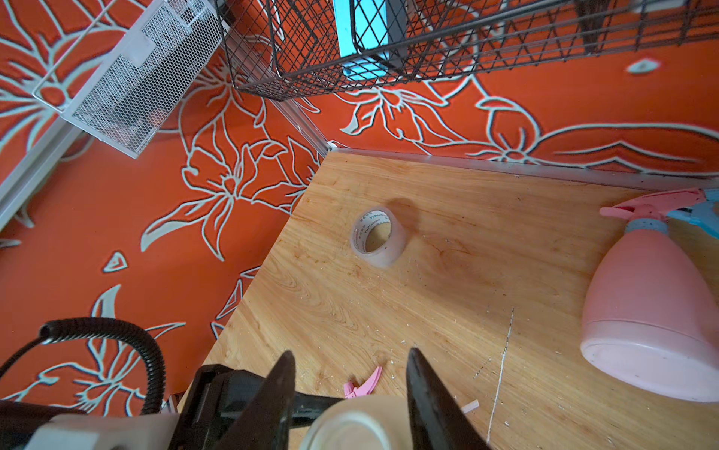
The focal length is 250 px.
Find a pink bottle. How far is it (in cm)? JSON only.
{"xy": [650, 317], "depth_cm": 19.5}
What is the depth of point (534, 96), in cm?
31.5
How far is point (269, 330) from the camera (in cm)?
53.9
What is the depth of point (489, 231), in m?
0.377
